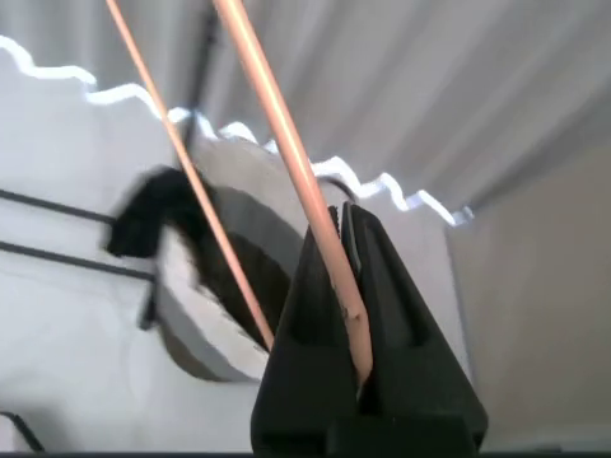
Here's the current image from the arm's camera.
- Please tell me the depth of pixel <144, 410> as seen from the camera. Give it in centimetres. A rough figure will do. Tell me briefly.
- Pixel <144, 410> is at a depth of 96 centimetres.
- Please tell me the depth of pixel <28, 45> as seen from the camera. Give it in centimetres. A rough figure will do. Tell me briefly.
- Pixel <28, 45> is at a depth of 126 centimetres.
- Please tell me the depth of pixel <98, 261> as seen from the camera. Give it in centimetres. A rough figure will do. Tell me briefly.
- Pixel <98, 261> is at a depth of 108 centimetres.
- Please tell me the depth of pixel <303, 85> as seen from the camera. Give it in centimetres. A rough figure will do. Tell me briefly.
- Pixel <303, 85> is at a depth of 132 centimetres.
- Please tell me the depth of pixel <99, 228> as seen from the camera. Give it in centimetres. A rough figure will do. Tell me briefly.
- Pixel <99, 228> is at a depth of 113 centimetres.
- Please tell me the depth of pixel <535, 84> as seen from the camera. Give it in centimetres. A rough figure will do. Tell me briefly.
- Pixel <535, 84> is at a depth of 123 centimetres.
